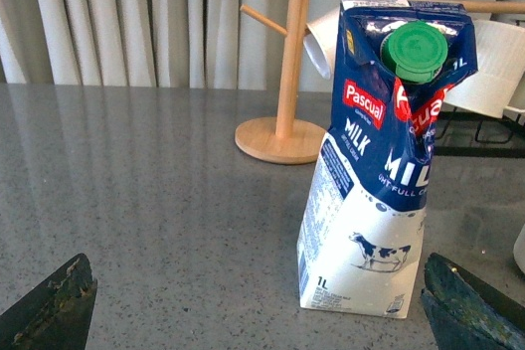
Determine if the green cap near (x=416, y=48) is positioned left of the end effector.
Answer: no
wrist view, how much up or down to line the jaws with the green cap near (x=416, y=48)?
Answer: 26 mm up in the tool frame.
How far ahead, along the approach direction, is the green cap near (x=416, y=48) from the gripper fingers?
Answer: Roughly 128 mm ahead of the tips.
